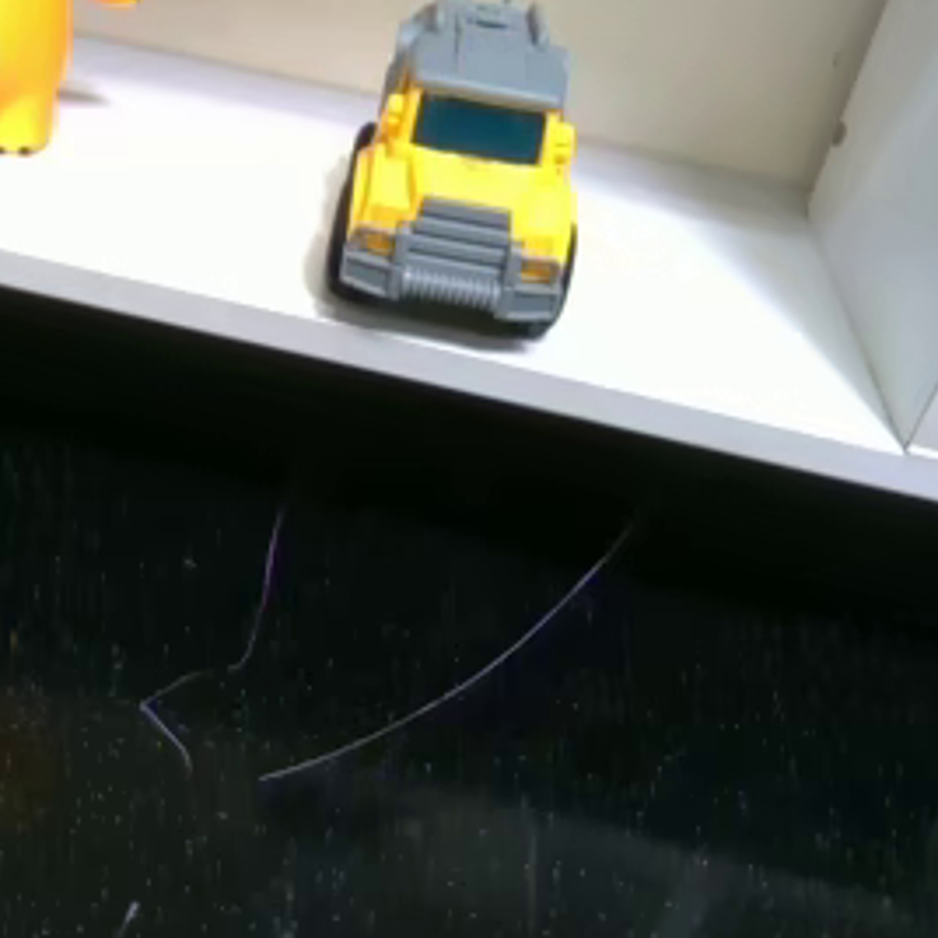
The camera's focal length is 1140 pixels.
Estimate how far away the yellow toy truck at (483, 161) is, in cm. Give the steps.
True size ≈ 5.3 cm
Edge pixels: (362, 137), (568, 178)
Size in pixels = √((568 - 362)² + (178 - 137)²) = 210 px
Distance = focal length · true size / size in pixels = 1140 · 5.3 / 210 = 28.8 cm
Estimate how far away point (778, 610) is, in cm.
38.5
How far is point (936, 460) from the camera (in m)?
0.28
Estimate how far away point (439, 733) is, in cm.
31.7
